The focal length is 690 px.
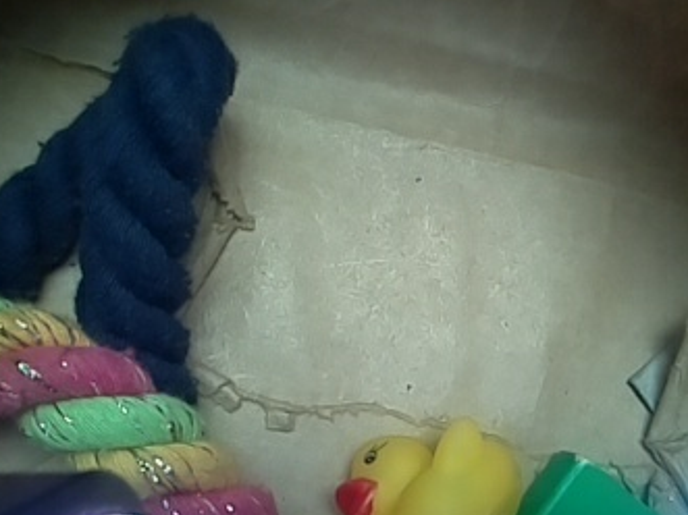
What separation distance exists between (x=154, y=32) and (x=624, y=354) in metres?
0.114

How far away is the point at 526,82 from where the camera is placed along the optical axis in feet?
0.508

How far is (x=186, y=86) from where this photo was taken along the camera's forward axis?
0.108m

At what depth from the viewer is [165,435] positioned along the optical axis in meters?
0.103

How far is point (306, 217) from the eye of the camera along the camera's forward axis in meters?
0.150

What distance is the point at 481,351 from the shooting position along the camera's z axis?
0.477ft

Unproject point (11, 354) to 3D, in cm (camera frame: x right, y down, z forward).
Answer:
(-4.8, 1.4, 10.0)

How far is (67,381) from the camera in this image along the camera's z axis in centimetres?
10.0

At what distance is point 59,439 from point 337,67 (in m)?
0.096

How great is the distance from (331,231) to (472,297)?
34 mm

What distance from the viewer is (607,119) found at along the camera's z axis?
155mm

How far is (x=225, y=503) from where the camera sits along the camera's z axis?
106 millimetres

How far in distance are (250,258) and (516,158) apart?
0.064 metres

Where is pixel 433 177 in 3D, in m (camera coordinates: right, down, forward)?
(0.020, -0.018, 0.154)

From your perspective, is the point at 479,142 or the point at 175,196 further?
the point at 479,142

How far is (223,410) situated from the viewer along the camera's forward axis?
0.139m

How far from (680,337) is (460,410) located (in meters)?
0.053

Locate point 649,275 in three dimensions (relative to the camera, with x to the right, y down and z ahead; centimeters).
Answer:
(6.9, 0.4, 15.1)

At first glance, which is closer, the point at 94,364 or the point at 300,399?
the point at 94,364

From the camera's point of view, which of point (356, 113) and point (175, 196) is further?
point (356, 113)
